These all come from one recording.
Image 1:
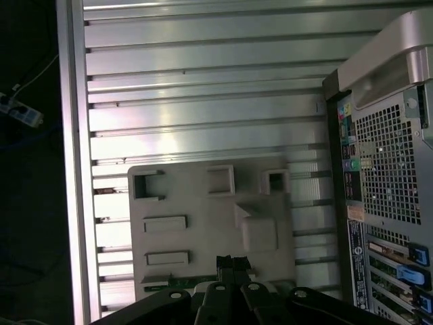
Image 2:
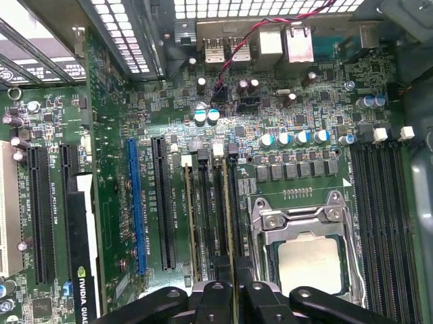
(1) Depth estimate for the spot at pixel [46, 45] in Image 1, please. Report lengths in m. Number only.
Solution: 1.20
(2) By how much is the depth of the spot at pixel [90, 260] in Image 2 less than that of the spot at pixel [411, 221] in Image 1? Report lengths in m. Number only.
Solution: 0.13
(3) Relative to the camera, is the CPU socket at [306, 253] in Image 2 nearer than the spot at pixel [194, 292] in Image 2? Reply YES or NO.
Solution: NO.
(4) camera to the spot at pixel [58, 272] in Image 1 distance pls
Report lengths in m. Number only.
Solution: 1.16
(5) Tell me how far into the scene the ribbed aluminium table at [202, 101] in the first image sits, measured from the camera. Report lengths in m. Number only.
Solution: 0.37
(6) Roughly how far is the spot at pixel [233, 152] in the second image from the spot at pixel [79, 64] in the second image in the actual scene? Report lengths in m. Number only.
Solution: 0.11
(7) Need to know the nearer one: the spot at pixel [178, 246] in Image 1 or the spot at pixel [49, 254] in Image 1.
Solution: spot at pixel [178, 246] in Image 1
